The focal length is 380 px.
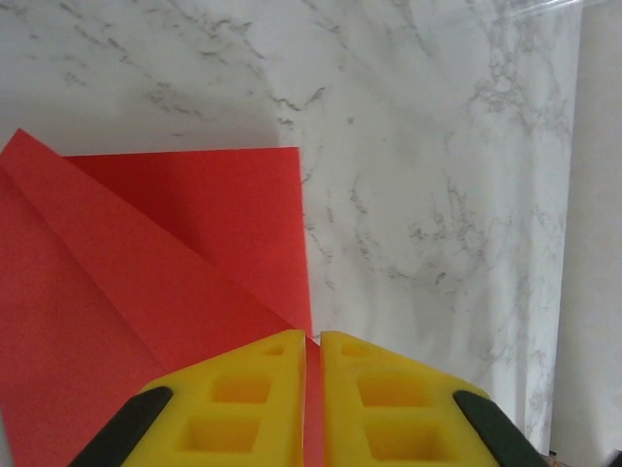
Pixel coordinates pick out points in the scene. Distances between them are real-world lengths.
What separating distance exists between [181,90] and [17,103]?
0.131 feet

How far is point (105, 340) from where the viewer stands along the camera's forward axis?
0.097m

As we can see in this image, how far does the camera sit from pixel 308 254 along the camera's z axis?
15.2cm

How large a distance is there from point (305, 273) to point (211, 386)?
84 mm

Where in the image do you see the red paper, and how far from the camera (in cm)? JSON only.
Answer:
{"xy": [175, 243], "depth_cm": 10.2}

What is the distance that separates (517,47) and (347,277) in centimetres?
29.5

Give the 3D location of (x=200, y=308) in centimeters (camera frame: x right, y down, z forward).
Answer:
(-3.1, 2.2, 10.8)

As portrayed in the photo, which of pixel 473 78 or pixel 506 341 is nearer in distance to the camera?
pixel 473 78

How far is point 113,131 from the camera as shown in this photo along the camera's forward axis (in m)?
0.097

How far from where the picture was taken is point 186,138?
0.111 m

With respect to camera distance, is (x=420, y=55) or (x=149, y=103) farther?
(x=420, y=55)

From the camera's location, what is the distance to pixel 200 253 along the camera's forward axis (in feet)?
0.379

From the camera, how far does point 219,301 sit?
4.39 inches

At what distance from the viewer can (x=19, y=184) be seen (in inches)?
3.16

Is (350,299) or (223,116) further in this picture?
(350,299)

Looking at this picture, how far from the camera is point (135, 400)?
60 millimetres

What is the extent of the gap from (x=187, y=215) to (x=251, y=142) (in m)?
0.035

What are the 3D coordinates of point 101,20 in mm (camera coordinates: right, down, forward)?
(-52, -52, 93)
